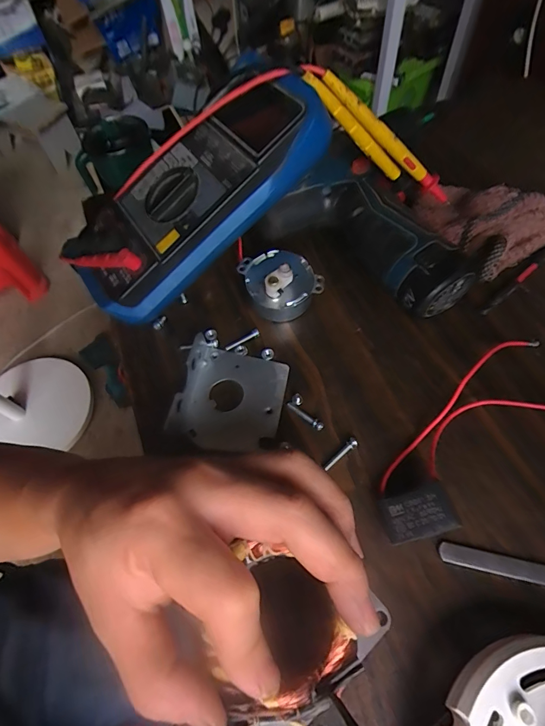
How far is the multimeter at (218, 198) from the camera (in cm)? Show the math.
Edge pixels: (91, 296), (310, 87)
Real size: about 20.7 cm
Size in the image = sqrt((310 - 91)^2 + (296 - 87)^2) = 303 px
Focal length: about 390 px
Depth = focal length * real size / size in the image = 390 * 20.7 / 303 = 26.6 cm
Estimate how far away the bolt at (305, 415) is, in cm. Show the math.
Edge pixels: (286, 404), (323, 429)
Real size: about 2.9 cm
Size in the image = sqrt((323 - 286)^2 + (429 - 404)^2) = 45 px
Depth = focal length * real size / size in the image = 390 * 2.9 / 45 = 25.1 cm
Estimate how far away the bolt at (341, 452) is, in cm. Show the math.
Edge pixels: (323, 468), (356, 440)
Real size: about 2.6 cm
Size in the image = sqrt((356 - 323)^2 + (468 - 440)^2) = 43 px
Depth = focal length * real size / size in the image = 390 * 2.6 / 43 = 23.6 cm
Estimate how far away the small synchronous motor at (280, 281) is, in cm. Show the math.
Edge pixels: (269, 250), (300, 316)
Real size: about 5.3 cm
Size in the image = sqrt((300 - 269)^2 + (316 - 250)^2) = 73 px
Depth = focal length * real size / size in the image = 390 * 5.3 / 73 = 28.3 cm
